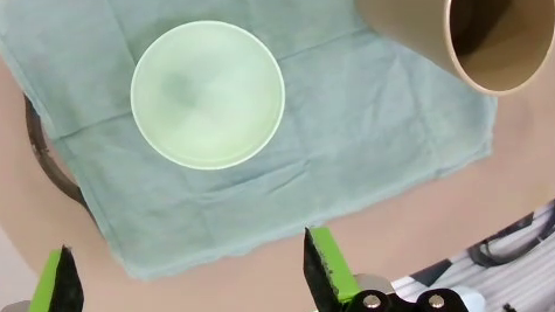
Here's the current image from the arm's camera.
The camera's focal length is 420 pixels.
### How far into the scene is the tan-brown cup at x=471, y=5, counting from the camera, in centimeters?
29.6

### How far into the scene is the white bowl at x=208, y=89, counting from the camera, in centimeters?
35.6

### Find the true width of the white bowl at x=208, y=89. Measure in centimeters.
11.7

